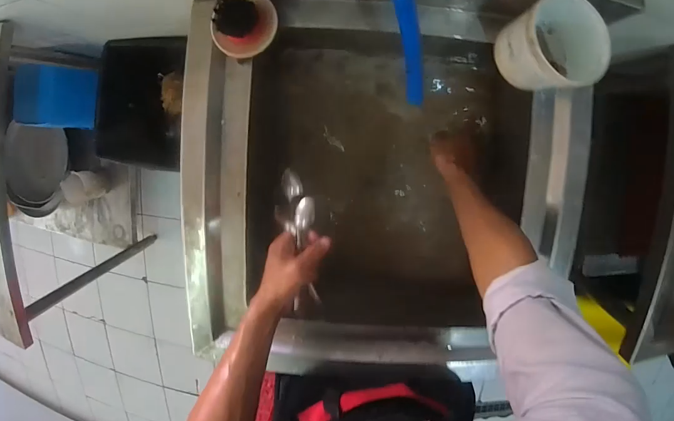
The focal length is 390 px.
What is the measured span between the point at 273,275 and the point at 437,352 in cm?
29.4

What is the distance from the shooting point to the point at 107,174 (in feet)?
3.732

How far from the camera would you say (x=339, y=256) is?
0.777 meters

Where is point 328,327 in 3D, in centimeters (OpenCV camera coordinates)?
(-1.4, 18.5, 59.0)

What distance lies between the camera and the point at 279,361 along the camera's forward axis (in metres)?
0.579

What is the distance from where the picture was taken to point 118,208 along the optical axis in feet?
4.085

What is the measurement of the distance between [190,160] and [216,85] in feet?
0.361

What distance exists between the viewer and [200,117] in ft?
1.630

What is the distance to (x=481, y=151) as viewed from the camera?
2.155ft

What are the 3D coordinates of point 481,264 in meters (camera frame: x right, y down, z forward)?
(0.186, 0.074, 0.474)

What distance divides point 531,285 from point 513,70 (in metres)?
0.268

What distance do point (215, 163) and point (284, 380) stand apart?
14.27 inches

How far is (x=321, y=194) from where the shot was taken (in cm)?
74.7

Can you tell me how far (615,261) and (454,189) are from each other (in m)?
0.613

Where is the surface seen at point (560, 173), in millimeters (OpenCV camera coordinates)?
(324, -45, 491)

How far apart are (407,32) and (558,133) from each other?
1.056 feet

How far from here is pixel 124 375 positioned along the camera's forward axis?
1.580 m

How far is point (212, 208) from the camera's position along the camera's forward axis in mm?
537
